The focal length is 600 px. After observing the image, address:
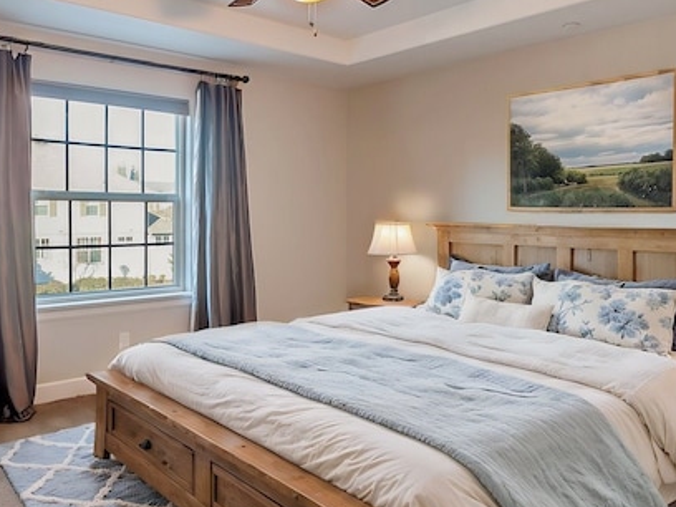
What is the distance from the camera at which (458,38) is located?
406 cm

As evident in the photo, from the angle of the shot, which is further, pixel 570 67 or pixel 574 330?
pixel 570 67

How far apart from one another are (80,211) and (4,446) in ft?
5.54

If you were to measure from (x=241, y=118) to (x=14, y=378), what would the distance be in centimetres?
247

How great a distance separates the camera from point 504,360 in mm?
2764

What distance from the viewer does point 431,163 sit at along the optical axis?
4900mm

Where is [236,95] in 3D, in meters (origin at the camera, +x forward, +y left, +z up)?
(4.62, 0.80, 1.22)

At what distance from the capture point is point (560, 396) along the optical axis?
87.9 inches

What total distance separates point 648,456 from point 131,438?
2.15m

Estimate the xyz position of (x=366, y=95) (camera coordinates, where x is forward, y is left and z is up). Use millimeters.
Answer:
(5407, -246, 1406)

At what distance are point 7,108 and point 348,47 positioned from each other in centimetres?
248

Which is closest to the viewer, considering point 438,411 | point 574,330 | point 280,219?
point 438,411

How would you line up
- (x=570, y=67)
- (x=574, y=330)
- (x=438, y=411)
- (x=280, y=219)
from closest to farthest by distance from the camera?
(x=438, y=411) → (x=574, y=330) → (x=570, y=67) → (x=280, y=219)

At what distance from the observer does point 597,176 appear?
3.96 m

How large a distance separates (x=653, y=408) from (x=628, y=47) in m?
2.41

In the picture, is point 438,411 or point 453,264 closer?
point 438,411

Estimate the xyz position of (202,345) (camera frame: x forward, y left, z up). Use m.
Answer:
(2.93, 0.67, -0.46)

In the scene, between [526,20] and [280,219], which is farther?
[280,219]

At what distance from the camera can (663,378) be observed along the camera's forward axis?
259 cm

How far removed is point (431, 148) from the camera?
489 centimetres

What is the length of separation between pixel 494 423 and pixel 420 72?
3.59 m

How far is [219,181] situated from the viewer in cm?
452

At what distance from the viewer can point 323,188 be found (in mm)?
5458
